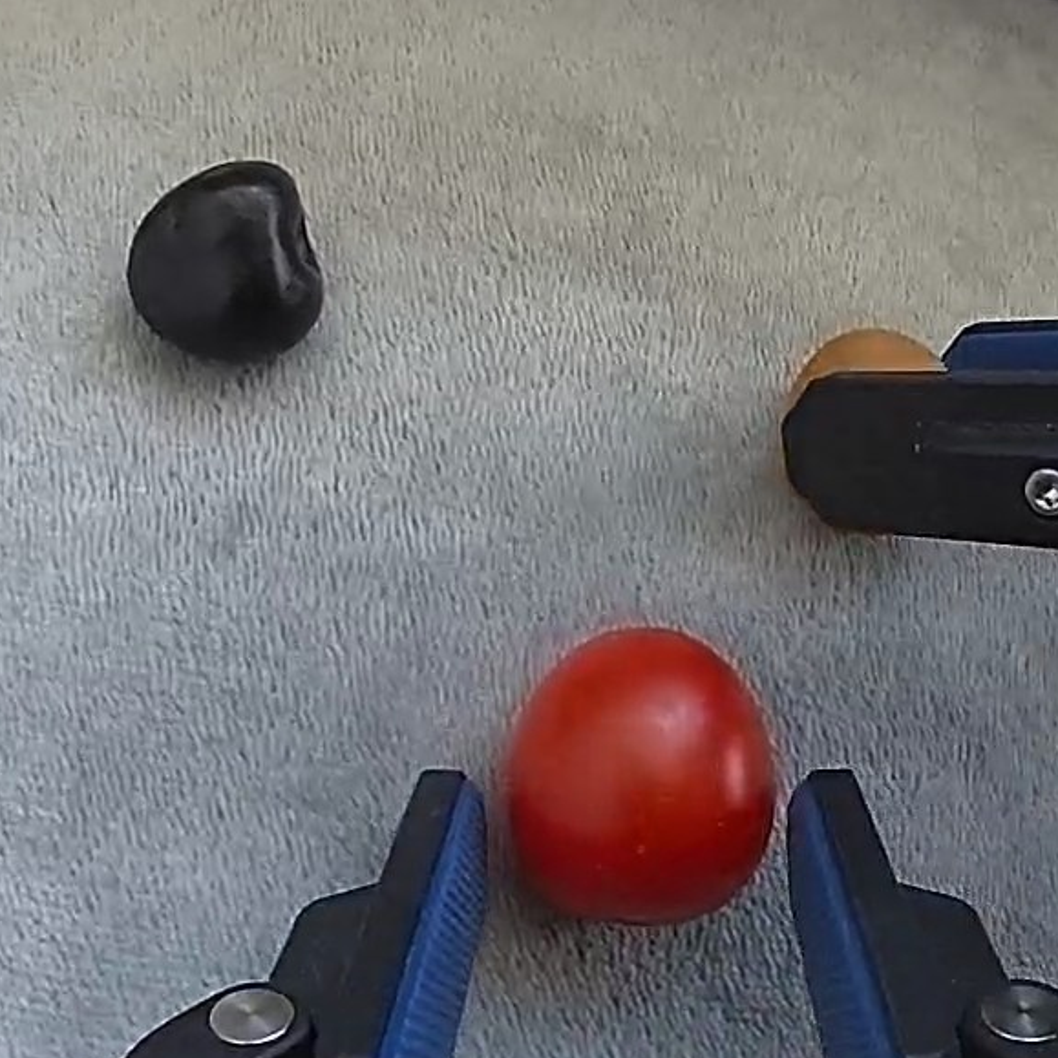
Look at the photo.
1. Suppose someone pokes the dark fruit located at (227, 275) so it slides right in the picture; does it go toward the centre or away from the centre of the frame?
Toward the centre
2. Which of the two gets the smaller horizontal pixel coordinate, the red cherry tomato located at (634, 786) or the dark fruit located at (227, 275)?
The dark fruit
